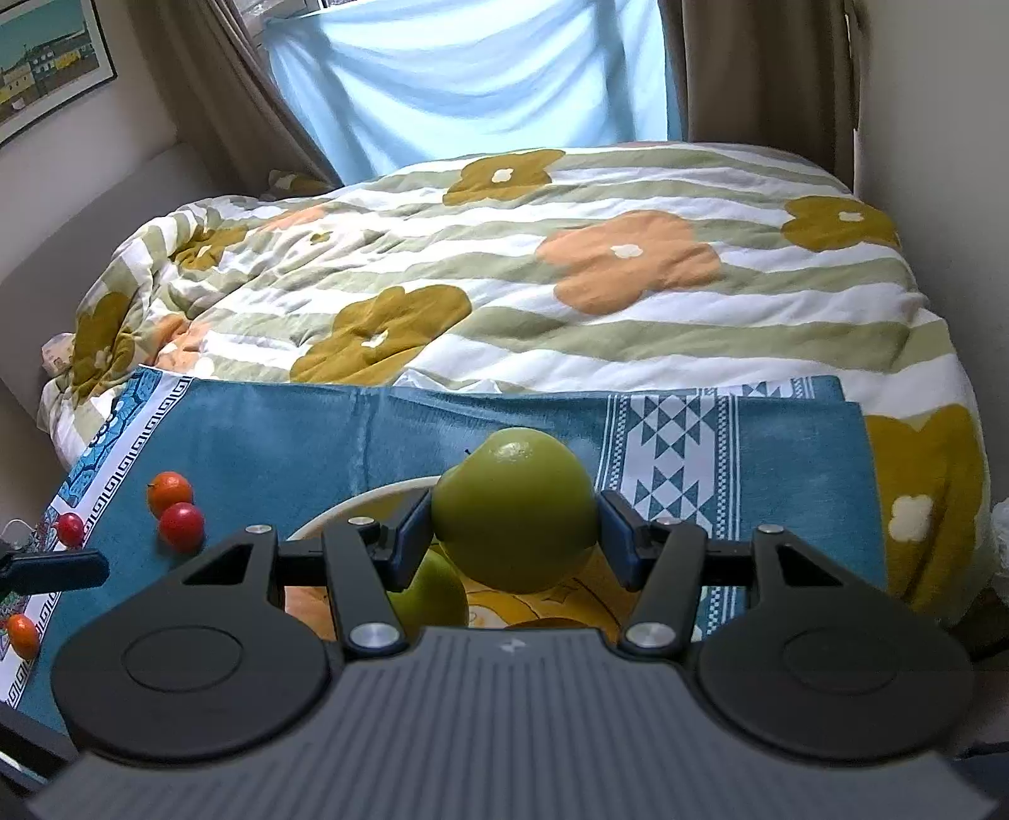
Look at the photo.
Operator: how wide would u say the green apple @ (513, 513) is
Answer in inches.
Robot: 1.7 in, roughly.
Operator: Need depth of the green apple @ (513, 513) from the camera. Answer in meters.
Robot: 0.115 m, roughly.
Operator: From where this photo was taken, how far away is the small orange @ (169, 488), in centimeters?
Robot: Looks like 25.0 cm.
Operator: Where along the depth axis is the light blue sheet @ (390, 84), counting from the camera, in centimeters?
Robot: Around 126.4 cm.
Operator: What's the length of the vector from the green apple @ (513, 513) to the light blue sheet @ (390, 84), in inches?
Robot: It's about 62.4 in.
